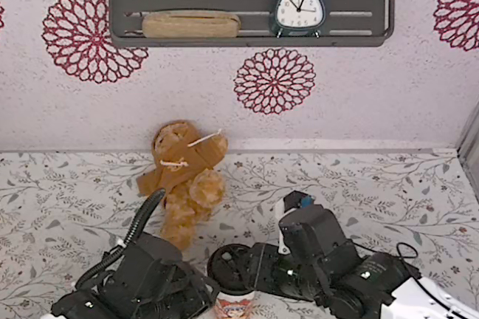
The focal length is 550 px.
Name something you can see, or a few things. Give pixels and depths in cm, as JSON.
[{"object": "teal alarm clock", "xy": [298, 2], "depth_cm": 91.5}]
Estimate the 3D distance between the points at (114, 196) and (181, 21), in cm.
41.3
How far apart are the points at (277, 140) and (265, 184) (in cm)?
13.7
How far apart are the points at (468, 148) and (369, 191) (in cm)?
27.5
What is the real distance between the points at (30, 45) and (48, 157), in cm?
26.5
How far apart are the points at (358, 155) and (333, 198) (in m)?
0.147
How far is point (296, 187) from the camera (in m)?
1.188
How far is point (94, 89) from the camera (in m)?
1.156
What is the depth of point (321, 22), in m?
0.913
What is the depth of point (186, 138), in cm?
113.0
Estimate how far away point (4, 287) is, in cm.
102.1
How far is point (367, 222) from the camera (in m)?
1.122
